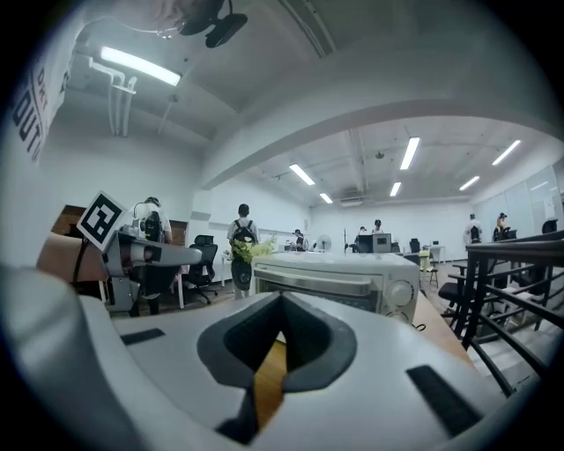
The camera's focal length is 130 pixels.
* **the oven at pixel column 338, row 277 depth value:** 0.26 m
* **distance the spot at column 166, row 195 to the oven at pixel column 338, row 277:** 3.16 m
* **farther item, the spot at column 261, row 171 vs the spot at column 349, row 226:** the spot at column 349, row 226
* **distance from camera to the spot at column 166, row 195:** 2.11 m
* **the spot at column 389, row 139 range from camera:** 2.56 m
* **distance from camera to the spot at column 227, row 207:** 3.29 m
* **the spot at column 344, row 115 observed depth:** 0.92 m
